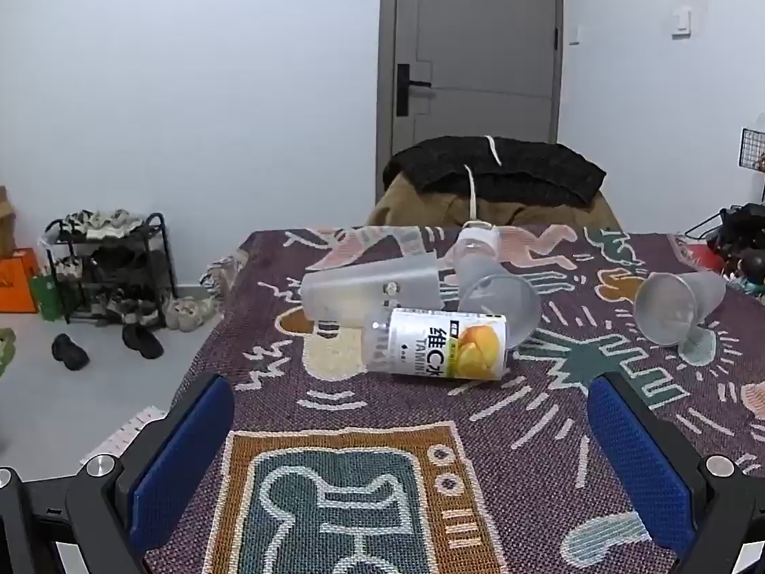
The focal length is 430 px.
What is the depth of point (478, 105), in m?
1.870
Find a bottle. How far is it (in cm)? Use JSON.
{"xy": [402, 342], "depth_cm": 36.4}
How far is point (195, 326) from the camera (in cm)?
176.5
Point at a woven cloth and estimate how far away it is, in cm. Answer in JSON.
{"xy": [440, 513], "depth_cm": 24.4}
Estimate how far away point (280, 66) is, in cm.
167.0
